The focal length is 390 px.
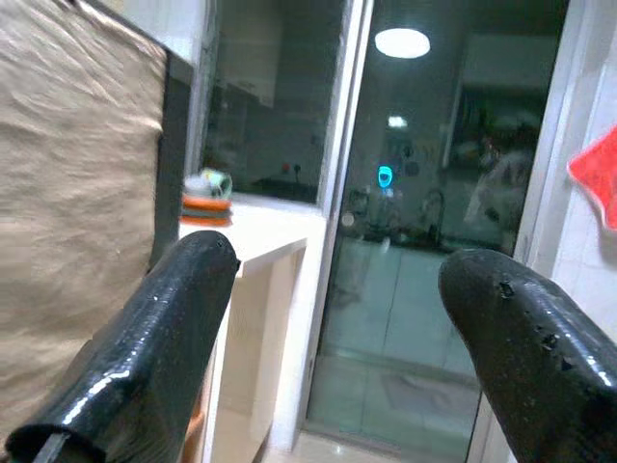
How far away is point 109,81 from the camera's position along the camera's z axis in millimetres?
416

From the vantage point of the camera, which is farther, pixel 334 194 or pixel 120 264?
pixel 334 194

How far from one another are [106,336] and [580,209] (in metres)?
1.100

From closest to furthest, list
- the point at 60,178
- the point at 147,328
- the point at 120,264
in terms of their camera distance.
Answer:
1. the point at 147,328
2. the point at 60,178
3. the point at 120,264

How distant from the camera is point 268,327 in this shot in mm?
961

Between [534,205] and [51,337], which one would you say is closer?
[51,337]

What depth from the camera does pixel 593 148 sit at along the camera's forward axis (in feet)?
2.936

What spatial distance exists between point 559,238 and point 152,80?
98.0cm

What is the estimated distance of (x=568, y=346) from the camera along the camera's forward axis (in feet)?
0.197

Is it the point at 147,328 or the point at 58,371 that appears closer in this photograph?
the point at 147,328

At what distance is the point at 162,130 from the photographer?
1.688ft

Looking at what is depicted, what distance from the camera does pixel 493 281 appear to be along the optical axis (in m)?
0.077

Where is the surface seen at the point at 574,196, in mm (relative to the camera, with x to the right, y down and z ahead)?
(650, -69, 929)

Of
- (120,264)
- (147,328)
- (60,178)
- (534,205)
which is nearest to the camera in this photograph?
(147,328)

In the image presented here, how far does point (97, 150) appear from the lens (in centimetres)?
41.4

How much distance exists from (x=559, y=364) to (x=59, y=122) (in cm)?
42.7

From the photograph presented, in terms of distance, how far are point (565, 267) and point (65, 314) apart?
3.365ft

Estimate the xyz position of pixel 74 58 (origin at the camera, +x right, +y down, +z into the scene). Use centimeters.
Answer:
(-22.2, -16.0, 37.1)

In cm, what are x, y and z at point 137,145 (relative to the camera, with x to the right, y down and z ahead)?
(-20.6, -9.8, 47.4)

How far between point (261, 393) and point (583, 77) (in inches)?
44.33

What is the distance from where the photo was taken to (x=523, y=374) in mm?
69

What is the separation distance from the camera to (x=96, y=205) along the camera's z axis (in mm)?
422
